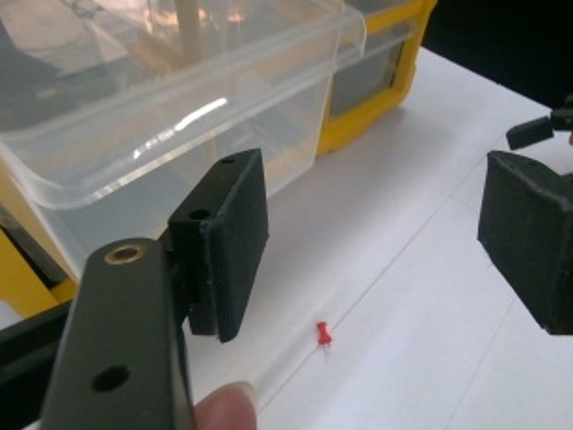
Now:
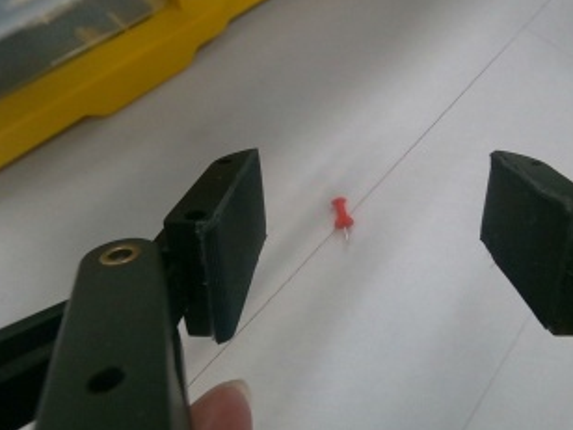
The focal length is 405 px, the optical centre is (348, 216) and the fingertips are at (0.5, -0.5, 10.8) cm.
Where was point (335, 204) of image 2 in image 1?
[319, 326]
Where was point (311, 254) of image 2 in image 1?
[301, 363]
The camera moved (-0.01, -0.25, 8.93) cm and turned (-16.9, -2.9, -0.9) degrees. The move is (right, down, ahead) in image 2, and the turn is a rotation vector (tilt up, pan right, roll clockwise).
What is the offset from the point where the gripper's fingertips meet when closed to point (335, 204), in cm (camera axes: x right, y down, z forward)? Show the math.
Match in image 1: (319, 326)
Lens distortion: small
With the camera's turn undone = (319, 326) rotated by (16.9, 2.9, 0.9) degrees = (340, 204)
Disparity in x = 340 - 335 = 5 px, too small to triangulate
Depth ≈ 18.8 cm
Right of the camera = (x - centre x) · depth / focal length = (335 - 348) · 18.8 / 405 = -0.6 cm
Down from the camera = (y - centre y) · depth / focal length = (204 - 216) · 18.8 / 405 = -0.6 cm
Offset = (right, down, depth) - fingertips = (-0.6, -0.6, 18.8) - (0.5, -0.5, 10.8) = (-1.1, -0.1, 8.0) cm
Would the fingertips close on that exact spot? no
